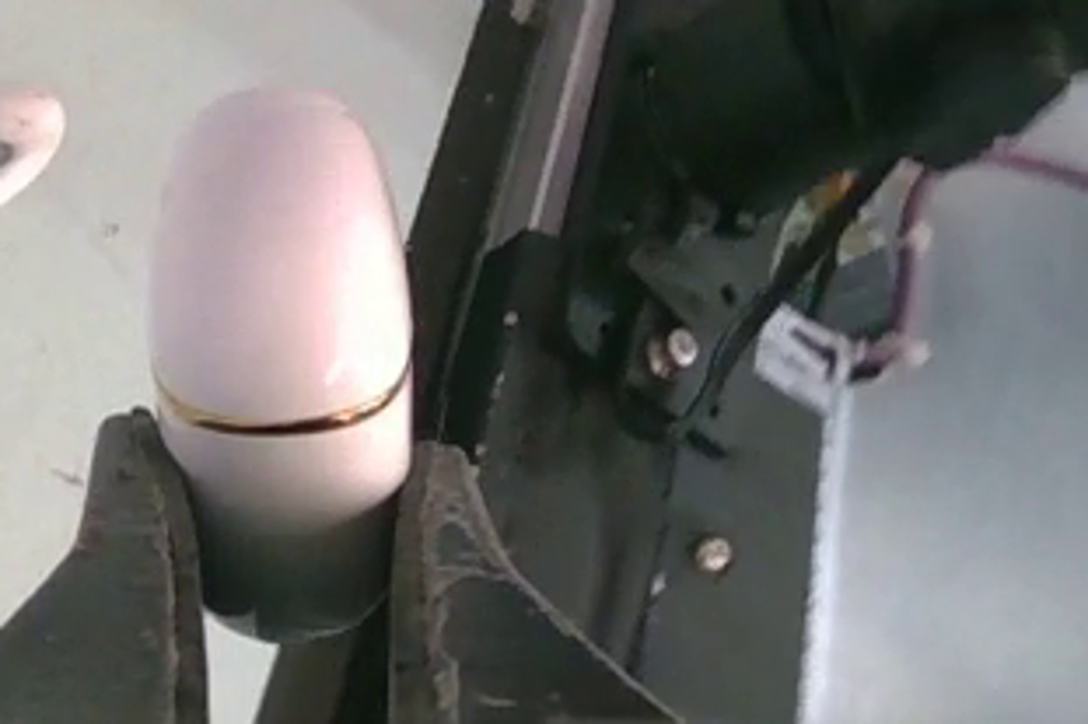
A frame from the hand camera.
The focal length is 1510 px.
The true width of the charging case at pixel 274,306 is 2.1 cm.
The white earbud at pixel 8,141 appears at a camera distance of 32.1 cm.
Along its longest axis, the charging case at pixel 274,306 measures 4.8 cm.
